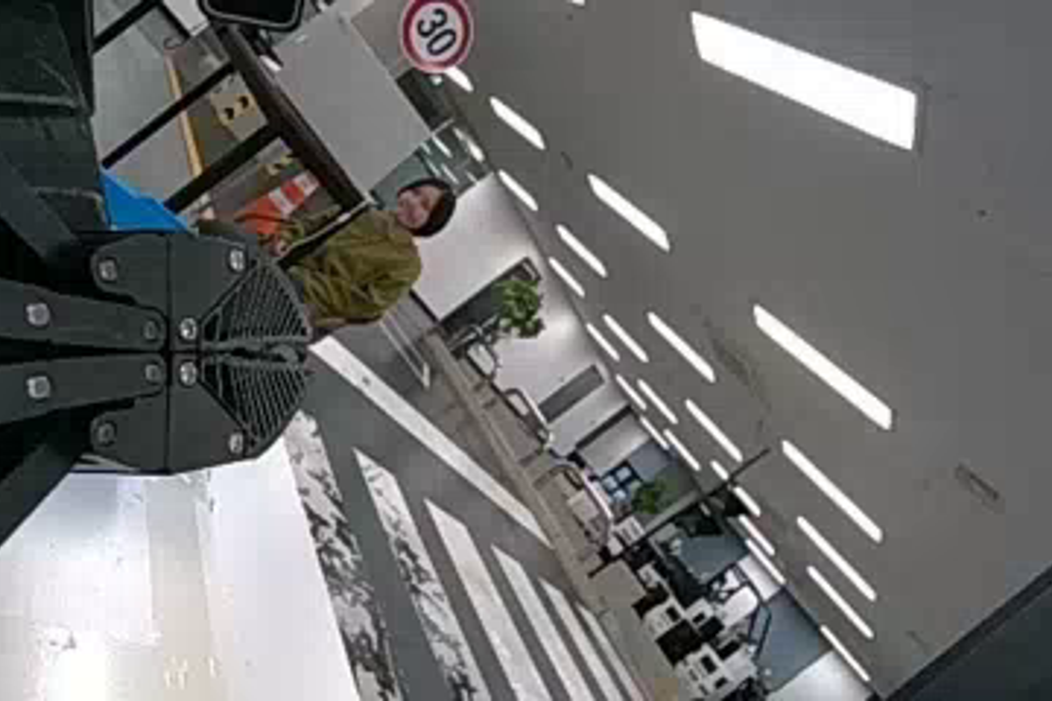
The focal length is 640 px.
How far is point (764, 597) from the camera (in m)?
9.10
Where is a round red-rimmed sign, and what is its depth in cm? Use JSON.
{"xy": [439, 33], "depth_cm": 362.4}
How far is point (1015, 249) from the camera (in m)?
2.36
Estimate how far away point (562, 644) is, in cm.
451.9
